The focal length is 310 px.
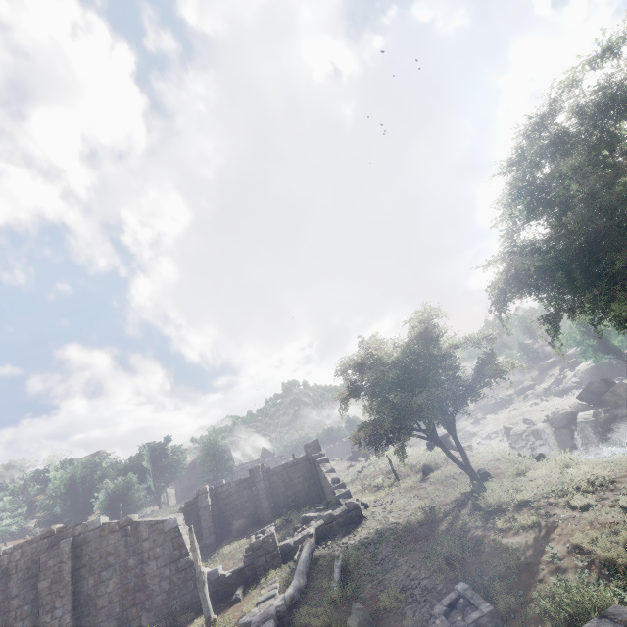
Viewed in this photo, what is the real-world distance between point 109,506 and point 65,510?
488 inches

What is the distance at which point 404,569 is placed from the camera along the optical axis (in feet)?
36.3

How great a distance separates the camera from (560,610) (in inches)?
255

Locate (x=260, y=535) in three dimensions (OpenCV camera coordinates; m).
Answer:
(-2.83, 11.75, 16.59)

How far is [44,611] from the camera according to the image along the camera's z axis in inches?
551

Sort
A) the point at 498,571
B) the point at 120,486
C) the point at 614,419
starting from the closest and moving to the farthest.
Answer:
the point at 498,571 → the point at 614,419 → the point at 120,486

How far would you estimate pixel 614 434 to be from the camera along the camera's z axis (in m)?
33.9

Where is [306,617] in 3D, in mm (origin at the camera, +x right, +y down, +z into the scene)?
(-245, 10135, 10445)

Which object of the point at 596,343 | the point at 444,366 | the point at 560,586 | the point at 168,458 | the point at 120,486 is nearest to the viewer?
the point at 560,586

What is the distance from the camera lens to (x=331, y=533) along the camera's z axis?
1634 centimetres

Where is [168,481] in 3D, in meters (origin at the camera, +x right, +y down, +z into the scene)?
(-24.78, 28.62, 53.41)

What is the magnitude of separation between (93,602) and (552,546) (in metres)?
19.1

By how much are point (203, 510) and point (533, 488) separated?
21700 millimetres

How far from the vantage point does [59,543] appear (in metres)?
15.2

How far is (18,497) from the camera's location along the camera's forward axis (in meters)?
68.1

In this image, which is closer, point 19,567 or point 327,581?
point 327,581

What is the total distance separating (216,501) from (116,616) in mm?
10581

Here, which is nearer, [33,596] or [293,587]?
[293,587]

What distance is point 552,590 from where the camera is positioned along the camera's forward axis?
7020 millimetres

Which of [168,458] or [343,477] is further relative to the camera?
[168,458]

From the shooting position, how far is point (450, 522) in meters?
13.0

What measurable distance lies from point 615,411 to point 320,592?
1616 inches

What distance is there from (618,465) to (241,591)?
54.5ft
